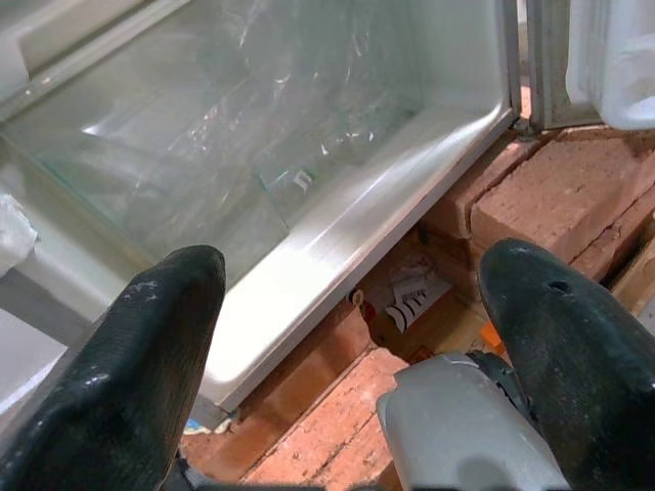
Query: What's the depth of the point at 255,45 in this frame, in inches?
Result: I'd say 13.5 in.
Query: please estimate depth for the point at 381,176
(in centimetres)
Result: Around 44.3 cm.
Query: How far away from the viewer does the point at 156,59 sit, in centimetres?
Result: Approximately 29.7 cm.
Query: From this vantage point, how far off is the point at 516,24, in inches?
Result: Roughly 15.0 in.
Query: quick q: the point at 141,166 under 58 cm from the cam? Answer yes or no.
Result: Yes.
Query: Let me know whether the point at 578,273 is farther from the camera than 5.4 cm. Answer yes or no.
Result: Yes.
